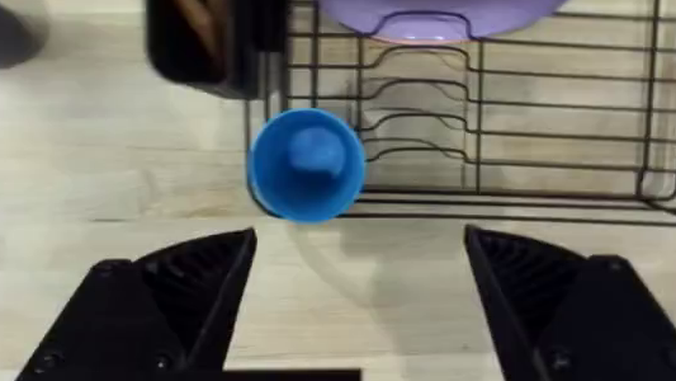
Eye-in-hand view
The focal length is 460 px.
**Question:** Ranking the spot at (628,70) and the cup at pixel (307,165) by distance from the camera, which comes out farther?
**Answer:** the spot at (628,70)

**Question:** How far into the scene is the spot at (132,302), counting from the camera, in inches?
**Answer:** 6.0 inches

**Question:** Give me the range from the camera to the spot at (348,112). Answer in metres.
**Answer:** 0.425 metres

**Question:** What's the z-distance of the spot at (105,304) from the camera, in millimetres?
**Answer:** 152 millimetres

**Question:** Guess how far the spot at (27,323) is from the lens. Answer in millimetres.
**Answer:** 431 millimetres

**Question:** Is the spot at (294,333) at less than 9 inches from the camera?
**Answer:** no

